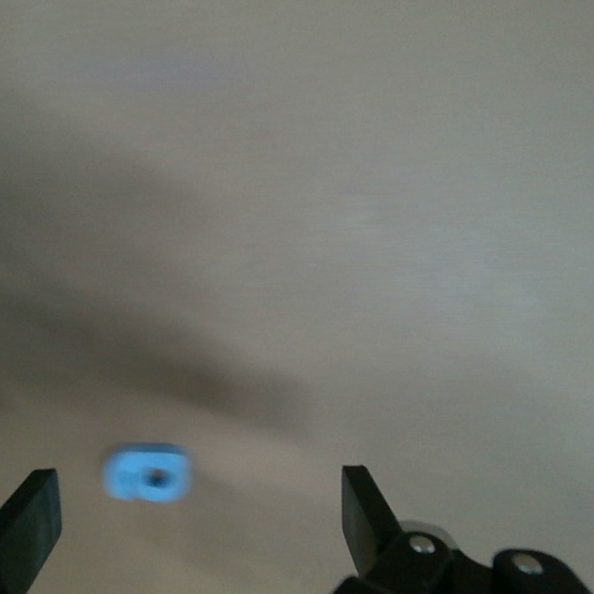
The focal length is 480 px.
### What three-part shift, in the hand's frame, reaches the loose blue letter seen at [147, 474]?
That's 2.6 centimeters left, 2.2 centimeters down and 4.2 centimeters forward.

